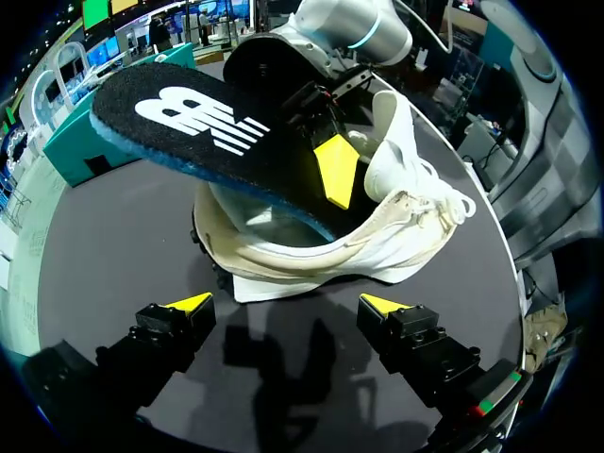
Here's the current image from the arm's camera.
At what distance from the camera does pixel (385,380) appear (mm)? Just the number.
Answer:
138
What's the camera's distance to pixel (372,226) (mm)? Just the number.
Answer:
108
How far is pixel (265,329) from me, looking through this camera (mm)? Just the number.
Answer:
163
